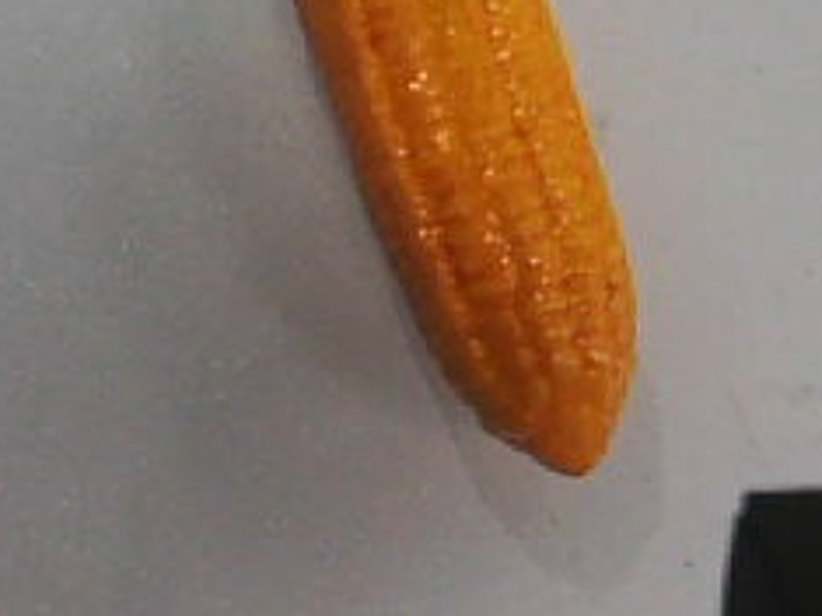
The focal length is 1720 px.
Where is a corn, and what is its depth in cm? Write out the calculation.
Pixel: (449, 92)
Endpoints: (347, 140), (575, 73)
Apparent size = sqrt((575 - 347)^2 + (140 - 73)^2) = 238 px
Actual size: about 4.1 cm
Depth = focal length * actual size / apparent size = 1720 * 4.1 / 238 = 29.6 cm
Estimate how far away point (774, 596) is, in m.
0.098
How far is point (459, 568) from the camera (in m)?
0.309
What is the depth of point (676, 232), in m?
0.325
